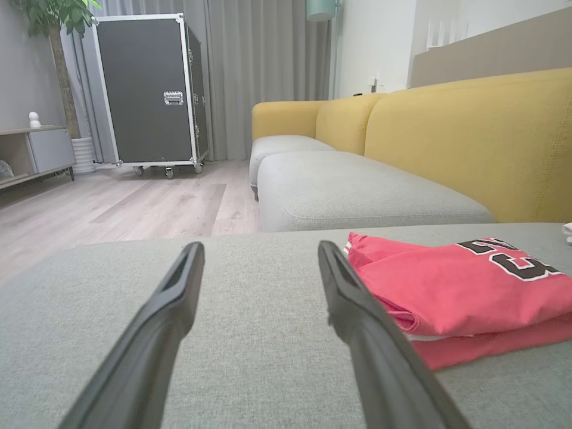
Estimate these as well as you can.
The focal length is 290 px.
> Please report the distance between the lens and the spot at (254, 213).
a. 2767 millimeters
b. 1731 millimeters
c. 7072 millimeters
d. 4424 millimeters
b. 1731 millimeters
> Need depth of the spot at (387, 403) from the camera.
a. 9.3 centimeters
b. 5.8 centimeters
b. 5.8 centimeters
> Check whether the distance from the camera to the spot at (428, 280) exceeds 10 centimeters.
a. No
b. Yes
b. Yes
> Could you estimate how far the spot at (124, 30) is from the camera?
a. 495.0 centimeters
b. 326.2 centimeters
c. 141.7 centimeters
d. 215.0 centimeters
d. 215.0 centimeters
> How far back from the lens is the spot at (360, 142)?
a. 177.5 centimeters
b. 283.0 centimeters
a. 177.5 centimeters
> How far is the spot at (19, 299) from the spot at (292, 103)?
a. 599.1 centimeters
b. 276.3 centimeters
b. 276.3 centimeters
